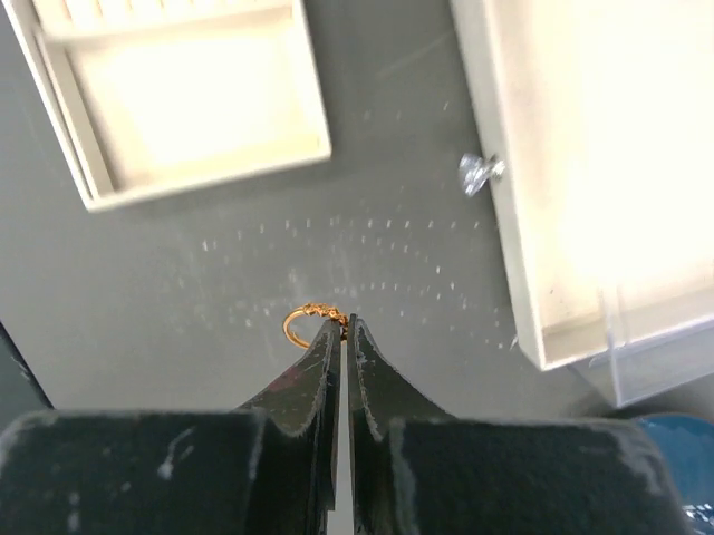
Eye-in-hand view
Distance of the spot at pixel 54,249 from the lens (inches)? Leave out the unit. 10.1
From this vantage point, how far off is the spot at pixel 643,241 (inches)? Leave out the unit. 10.0
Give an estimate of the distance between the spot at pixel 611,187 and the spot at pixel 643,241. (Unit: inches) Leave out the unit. 1.6
